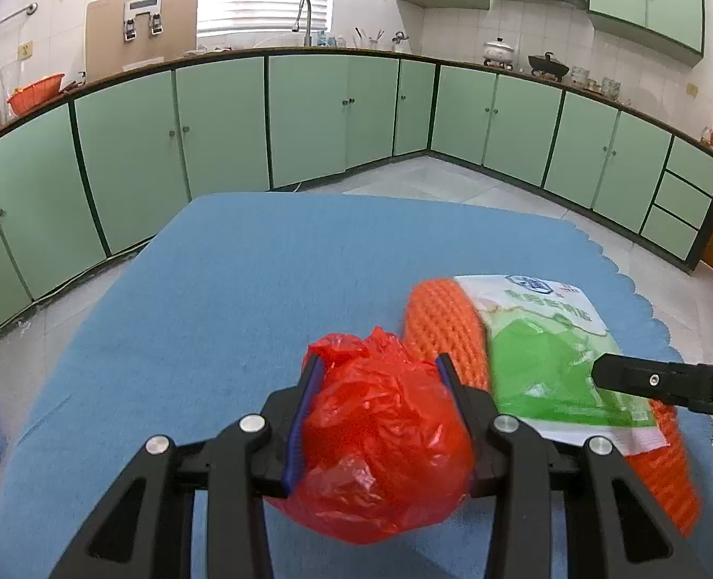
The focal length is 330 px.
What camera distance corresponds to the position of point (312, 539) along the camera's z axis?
121 millimetres

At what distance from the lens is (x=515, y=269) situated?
289 millimetres

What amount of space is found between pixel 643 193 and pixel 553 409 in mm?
2066

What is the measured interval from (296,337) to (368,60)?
1847mm

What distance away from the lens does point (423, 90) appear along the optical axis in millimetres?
1960

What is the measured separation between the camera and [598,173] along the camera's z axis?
4.840 feet

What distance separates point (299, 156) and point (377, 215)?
1384mm

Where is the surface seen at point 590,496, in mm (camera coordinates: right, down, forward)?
(49, 45, 46)

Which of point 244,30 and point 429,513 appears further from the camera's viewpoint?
point 244,30

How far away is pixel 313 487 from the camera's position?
2.75 inches

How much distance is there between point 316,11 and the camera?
1593mm

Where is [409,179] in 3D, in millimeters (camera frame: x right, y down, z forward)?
(325, -683, 1922)

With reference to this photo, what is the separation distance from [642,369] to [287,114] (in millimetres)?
1631

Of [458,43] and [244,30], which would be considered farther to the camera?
[458,43]

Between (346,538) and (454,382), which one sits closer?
(346,538)

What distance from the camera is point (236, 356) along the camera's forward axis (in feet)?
0.693

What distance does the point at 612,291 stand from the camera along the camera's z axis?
25.9 cm
